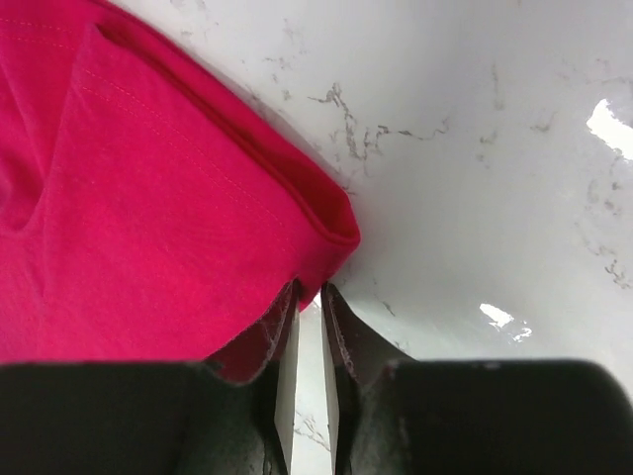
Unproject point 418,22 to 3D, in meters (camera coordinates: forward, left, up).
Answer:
(0.101, -0.027, 0.057)

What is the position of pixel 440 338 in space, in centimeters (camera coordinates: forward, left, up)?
(13.8, -4.5, -3.6)

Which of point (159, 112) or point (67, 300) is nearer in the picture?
point (159, 112)

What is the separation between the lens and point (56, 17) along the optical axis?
0.481ft

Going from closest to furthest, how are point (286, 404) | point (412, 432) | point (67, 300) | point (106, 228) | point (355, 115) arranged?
1. point (412, 432)
2. point (286, 404)
3. point (355, 115)
4. point (106, 228)
5. point (67, 300)

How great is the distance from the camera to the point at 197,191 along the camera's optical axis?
153 mm

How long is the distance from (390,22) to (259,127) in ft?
0.172

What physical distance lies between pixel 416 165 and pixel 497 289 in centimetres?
4.7

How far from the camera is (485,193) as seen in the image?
11.1 centimetres

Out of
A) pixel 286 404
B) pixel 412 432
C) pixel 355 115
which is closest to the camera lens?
pixel 412 432

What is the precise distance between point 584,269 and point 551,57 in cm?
5.8

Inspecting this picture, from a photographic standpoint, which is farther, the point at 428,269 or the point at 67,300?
the point at 67,300

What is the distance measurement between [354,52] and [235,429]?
0.333 ft

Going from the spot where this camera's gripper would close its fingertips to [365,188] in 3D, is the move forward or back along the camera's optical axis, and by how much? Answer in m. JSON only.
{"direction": "back", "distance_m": 0.022}

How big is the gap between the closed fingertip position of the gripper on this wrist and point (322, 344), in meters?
0.029

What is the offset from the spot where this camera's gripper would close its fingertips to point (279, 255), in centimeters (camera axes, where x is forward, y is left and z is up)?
(-0.2, 1.1, 1.4)

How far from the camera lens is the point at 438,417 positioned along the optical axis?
32 mm

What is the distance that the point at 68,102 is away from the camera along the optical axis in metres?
0.158

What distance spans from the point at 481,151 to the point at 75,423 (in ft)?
0.354

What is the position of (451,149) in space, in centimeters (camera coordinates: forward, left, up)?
(11.0, -3.9, 2.5)

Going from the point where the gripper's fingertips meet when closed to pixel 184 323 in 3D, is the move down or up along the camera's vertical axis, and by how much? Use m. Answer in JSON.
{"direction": "down", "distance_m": 0.021}

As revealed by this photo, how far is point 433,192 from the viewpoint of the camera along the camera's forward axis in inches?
4.63

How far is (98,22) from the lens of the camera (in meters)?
0.141

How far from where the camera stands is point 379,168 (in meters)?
0.122

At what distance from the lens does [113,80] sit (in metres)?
0.146

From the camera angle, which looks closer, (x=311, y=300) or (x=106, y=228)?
(x=311, y=300)
